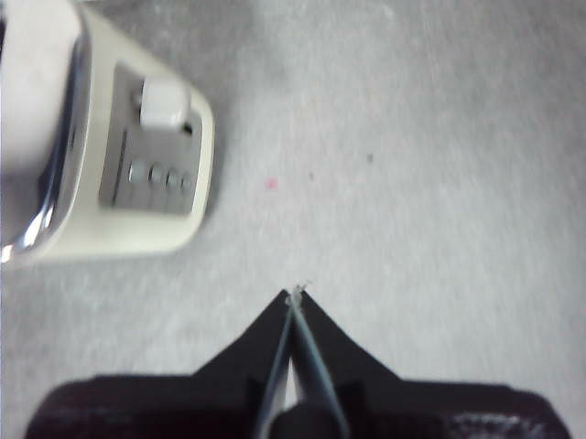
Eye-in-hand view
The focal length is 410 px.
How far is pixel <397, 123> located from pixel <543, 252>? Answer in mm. 149 millimeters
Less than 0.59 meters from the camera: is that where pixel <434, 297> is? yes
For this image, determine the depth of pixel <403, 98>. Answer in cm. 34.0 centimeters
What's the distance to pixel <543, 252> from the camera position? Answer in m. 0.313 meters
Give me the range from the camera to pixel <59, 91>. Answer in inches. 8.0 inches
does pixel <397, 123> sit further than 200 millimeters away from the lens yes
